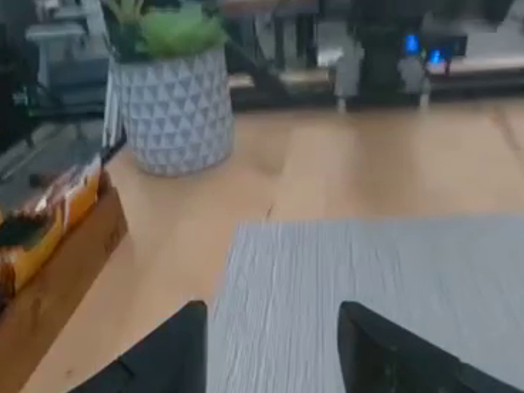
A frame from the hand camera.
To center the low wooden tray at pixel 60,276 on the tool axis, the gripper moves 131 millimetres left and 78 millimetres down.
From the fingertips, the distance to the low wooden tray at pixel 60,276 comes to 264 millimetres.
